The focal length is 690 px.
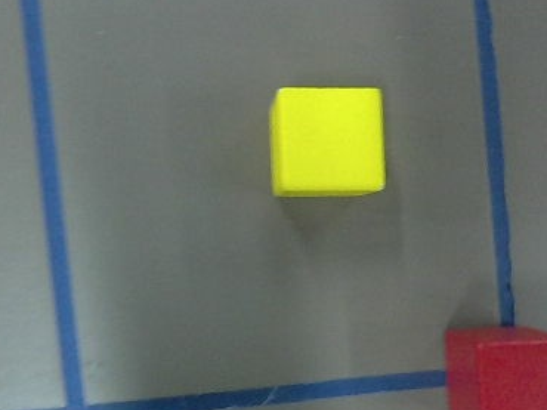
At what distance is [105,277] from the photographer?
1.186 feet

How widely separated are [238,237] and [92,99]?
0.106m

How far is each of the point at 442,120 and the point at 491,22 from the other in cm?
6.2

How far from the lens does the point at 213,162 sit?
1.213 feet

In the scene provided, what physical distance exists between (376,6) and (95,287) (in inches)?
8.47

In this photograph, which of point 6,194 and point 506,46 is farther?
point 506,46

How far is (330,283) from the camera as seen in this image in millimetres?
374

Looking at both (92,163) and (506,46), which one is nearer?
(92,163)

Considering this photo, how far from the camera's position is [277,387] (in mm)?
369

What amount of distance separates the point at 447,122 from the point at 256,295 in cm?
14.3

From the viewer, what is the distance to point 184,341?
0.364 m

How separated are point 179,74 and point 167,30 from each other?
0.079 feet

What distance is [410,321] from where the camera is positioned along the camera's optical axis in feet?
1.242

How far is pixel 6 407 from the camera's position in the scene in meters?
0.354

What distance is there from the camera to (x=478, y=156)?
386 mm

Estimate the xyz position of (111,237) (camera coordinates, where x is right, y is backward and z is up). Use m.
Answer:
(-0.086, -0.363, -0.017)

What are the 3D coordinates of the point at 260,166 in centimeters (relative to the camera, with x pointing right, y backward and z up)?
(-0.7, -37.2, 2.1)

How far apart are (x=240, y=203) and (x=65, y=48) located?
0.400 feet

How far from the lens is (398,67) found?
0.383 meters

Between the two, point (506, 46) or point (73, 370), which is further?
point (506, 46)

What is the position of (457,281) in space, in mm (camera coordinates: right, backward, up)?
(103, -382, -43)
